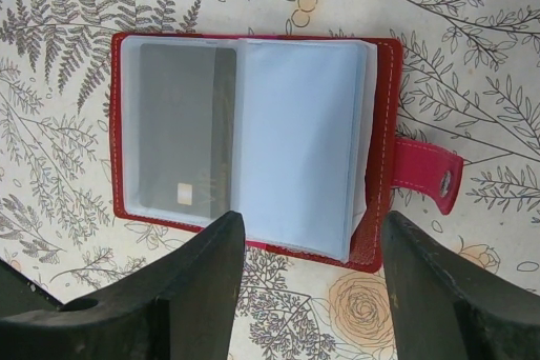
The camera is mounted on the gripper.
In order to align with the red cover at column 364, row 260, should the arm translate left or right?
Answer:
right
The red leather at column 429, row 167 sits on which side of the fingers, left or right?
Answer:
right
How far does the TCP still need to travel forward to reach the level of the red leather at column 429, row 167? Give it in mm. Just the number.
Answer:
37
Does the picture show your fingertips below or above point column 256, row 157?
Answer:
below
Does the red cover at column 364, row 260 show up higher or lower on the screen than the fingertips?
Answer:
lower
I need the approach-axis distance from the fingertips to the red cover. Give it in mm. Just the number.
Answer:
19
